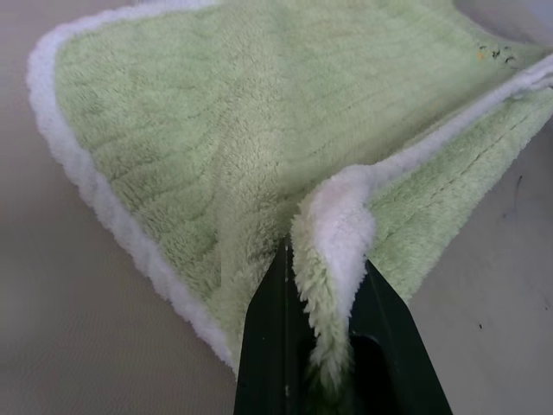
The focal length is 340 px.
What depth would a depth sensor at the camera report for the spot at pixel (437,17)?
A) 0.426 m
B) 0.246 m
B
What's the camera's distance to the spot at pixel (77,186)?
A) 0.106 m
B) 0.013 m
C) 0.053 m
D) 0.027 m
A
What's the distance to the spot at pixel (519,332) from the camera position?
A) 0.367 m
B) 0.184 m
B
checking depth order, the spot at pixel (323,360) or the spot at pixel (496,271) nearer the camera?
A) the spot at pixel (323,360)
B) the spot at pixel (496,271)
A
